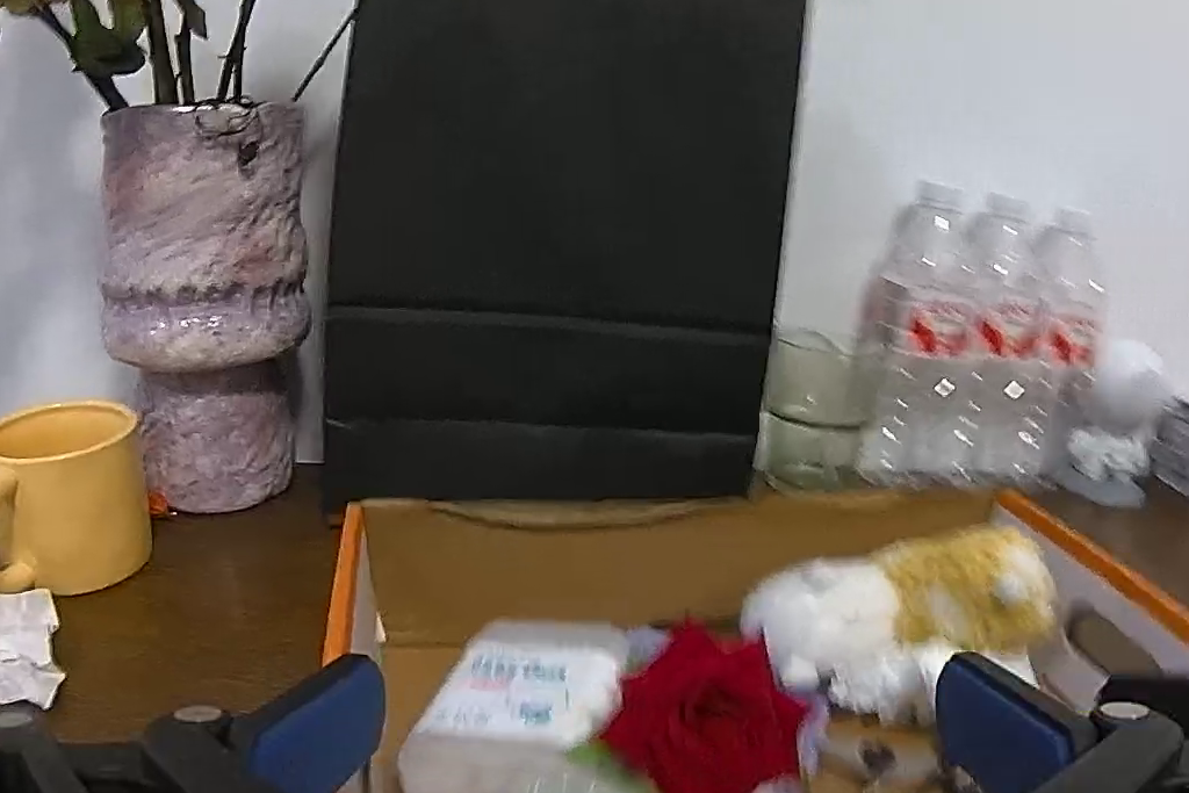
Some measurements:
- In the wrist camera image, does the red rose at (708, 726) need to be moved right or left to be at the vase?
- left
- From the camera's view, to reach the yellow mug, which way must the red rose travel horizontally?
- left
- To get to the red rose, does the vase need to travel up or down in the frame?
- down
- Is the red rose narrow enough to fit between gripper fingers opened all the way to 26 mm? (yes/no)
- no
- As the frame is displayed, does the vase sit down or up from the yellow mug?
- up
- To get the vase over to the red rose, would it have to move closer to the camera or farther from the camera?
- closer
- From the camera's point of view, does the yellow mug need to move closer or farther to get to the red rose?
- closer
